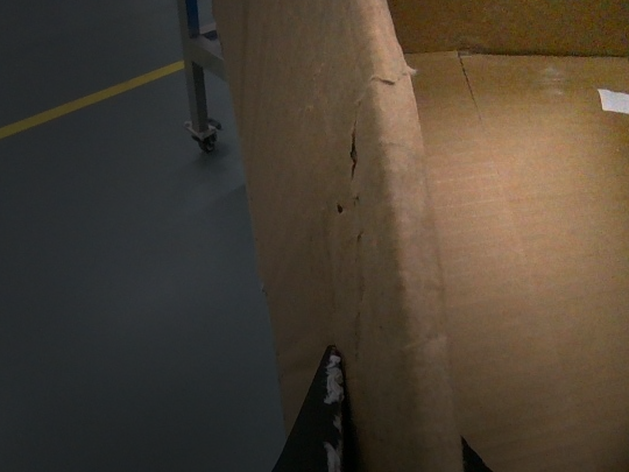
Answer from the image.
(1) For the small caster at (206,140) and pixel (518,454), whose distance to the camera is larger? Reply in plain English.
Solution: My answer is the small caster at (206,140).
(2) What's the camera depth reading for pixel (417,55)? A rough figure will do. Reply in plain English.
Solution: Close to 31 cm.
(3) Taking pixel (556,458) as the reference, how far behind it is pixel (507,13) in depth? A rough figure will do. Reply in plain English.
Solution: About 5 cm.
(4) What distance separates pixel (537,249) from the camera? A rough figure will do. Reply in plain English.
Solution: I'd estimate 28 cm.
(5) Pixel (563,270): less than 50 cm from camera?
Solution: yes
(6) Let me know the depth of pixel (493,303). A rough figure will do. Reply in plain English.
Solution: 26 cm, roughly.
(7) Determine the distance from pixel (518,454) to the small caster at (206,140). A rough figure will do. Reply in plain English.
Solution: Estimated: 129 cm.
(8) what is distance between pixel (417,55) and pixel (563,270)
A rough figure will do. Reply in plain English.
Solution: That's roughly 16 cm.
